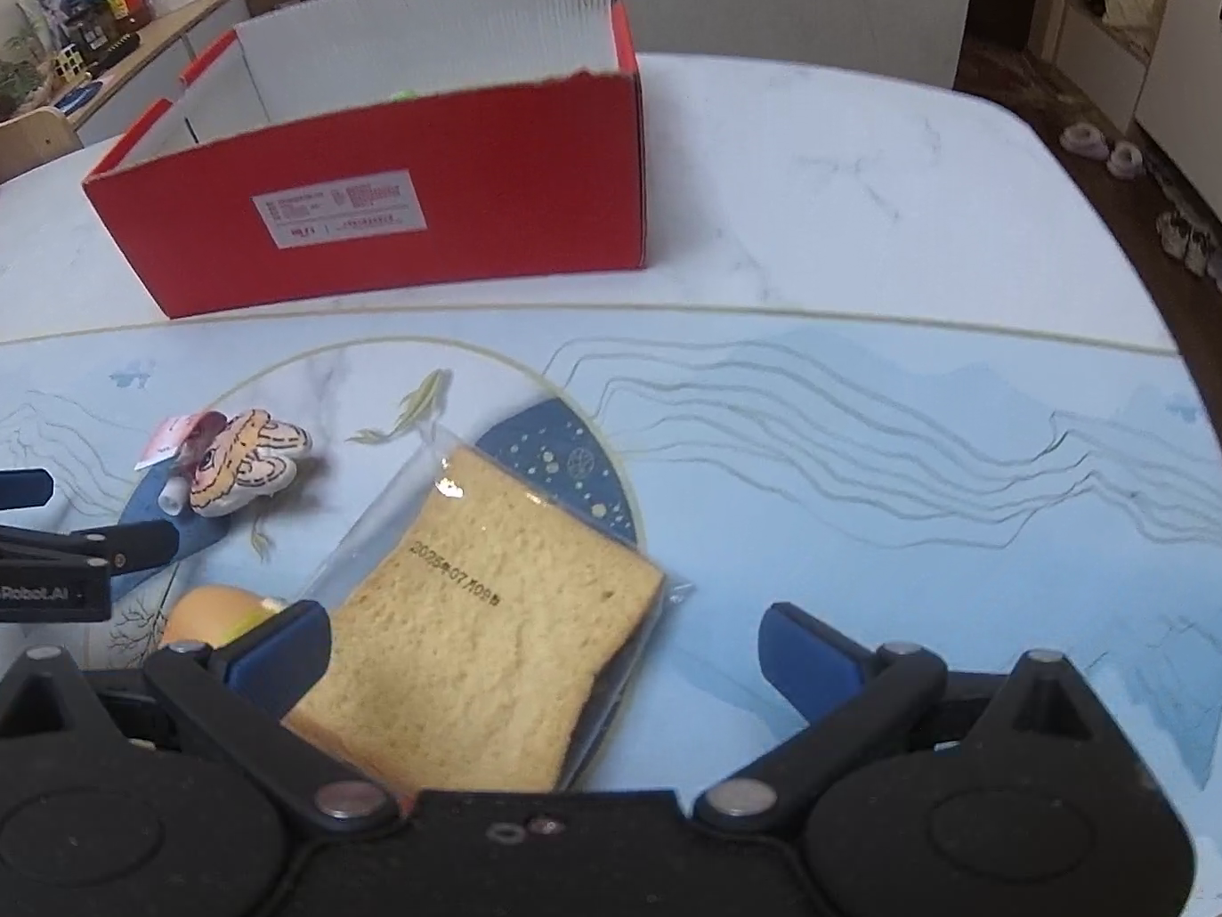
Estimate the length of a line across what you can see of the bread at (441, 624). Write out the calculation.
Actual span ≈ 7.1 cm
Edge pixels: (364, 580), (583, 706)
Span in the image = √((583 - 364)² + (706 - 580)²) = 253 px
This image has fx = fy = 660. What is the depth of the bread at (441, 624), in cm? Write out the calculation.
Depth = focal length · actual span / span in the image = 660 · 7.1 / 253 = 18.5 cm
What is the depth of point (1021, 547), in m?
0.214
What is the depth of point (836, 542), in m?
0.230
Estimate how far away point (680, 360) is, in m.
0.286
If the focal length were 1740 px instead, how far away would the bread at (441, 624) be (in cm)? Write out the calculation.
Depth = focal length · actual span / span in the image = 1740 · 7.1 / 253 = 48.8 cm
